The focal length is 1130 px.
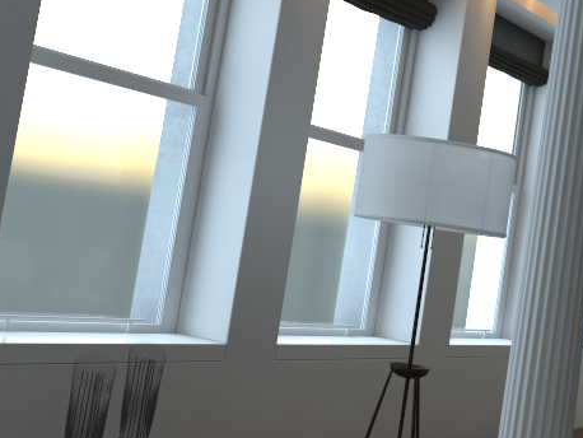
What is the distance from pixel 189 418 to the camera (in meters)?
5.33

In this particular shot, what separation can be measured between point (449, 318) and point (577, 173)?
15.1 feet

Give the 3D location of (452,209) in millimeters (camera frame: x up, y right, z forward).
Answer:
(40, 682, 4767)

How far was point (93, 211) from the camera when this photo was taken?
5152 millimetres

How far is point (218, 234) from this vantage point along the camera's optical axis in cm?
558

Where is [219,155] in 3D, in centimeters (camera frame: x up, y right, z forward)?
(31, -35, 563)

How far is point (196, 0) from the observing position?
5.56 meters

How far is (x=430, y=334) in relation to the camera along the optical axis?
278 inches

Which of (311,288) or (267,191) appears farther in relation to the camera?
(311,288)

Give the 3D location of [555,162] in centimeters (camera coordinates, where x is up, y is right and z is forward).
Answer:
(14, 65, 273)

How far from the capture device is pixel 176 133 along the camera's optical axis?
18.1 ft

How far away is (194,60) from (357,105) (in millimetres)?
1477

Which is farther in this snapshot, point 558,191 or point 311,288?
point 311,288

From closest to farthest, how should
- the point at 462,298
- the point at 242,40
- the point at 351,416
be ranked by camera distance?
1. the point at 242,40
2. the point at 351,416
3. the point at 462,298

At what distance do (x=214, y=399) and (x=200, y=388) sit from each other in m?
0.12

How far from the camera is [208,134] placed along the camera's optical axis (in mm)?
5688

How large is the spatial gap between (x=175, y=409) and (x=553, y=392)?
9.25 ft

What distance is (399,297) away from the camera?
7073 millimetres

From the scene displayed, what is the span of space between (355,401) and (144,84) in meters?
2.28

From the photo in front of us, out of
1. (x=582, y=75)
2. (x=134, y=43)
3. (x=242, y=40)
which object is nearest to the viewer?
(x=582, y=75)

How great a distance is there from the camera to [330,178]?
659 centimetres

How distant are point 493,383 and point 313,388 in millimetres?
2171

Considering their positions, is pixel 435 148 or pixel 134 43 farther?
pixel 134 43
